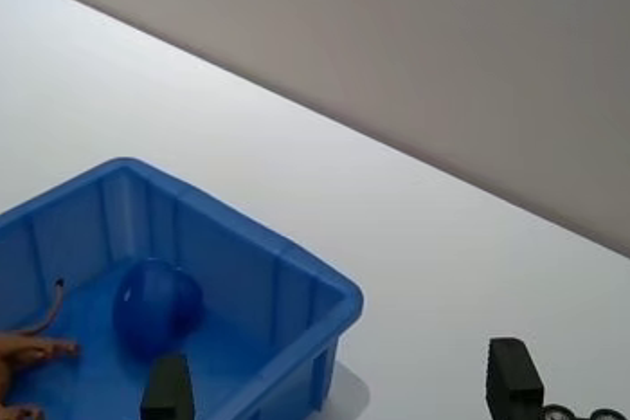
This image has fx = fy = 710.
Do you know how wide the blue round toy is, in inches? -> approximately 2.0 inches
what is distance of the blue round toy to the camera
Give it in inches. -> approximately 14.8 inches
